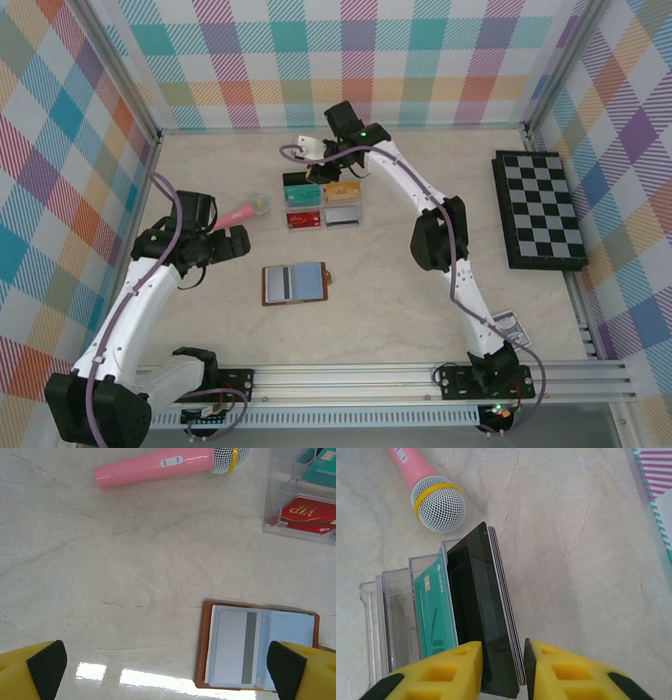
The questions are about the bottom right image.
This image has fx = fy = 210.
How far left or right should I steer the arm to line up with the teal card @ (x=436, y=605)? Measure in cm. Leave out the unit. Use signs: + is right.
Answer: -4.4
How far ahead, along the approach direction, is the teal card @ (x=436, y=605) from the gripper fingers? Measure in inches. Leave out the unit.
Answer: 1.7
